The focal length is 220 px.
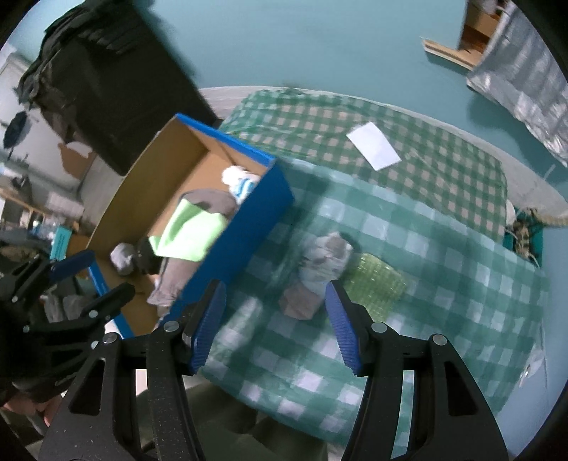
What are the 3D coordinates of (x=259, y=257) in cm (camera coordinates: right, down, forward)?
(-2.4, 4.1, 31.9)

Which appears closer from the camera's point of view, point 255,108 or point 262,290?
point 262,290

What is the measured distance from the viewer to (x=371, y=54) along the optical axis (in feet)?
1.53

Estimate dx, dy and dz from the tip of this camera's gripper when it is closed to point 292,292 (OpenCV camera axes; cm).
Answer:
(2.0, 4.3, 13.6)

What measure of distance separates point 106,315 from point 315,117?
87.0cm

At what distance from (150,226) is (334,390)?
435 mm

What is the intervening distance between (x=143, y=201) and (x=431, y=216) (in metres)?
0.49

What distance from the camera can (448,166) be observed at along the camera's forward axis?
0.58m

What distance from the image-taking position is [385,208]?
0.953ft

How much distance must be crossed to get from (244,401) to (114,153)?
1116 millimetres

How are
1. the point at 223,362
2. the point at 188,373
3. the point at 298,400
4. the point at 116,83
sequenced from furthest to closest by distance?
the point at 116,83
the point at 223,362
the point at 298,400
the point at 188,373

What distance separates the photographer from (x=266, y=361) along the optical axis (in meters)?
0.27

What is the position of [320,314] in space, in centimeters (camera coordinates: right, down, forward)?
(6.0, 11.5, 27.6)

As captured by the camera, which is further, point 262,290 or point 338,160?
point 338,160

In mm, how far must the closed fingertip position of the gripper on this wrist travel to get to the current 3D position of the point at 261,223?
161

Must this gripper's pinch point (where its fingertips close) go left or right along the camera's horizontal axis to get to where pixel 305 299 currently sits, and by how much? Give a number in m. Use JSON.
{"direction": "right", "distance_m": 0.035}

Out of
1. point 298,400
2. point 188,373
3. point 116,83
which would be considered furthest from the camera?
point 116,83

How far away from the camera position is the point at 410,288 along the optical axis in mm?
253

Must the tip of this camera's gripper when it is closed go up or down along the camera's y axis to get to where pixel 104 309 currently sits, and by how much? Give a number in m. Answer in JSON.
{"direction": "down", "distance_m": 0.021}

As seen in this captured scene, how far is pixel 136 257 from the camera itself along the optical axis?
33.1cm

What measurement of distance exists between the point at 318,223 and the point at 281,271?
8.6cm

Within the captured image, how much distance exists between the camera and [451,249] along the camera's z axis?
247 mm

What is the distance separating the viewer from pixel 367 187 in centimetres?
30.6

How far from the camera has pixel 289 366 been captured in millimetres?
264

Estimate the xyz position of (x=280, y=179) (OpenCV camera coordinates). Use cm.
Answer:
(0.6, -6.0, 25.7)

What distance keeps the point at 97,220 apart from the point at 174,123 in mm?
1928

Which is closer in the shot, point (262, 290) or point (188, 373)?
point (188, 373)
